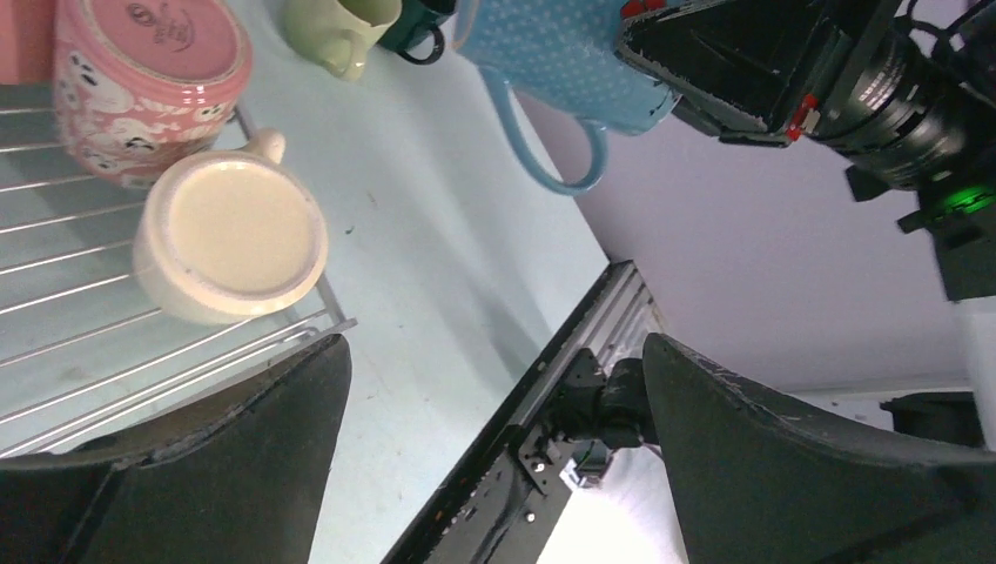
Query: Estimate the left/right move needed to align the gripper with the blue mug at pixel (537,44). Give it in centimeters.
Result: It's 2 cm to the right.
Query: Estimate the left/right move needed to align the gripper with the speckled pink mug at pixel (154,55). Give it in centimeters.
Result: It's 17 cm to the left.
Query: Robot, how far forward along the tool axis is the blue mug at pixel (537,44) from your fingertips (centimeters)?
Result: Approximately 15 cm.
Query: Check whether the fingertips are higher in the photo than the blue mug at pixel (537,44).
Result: No.
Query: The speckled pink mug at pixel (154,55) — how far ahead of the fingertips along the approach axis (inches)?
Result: 7 in in the pointing direction.
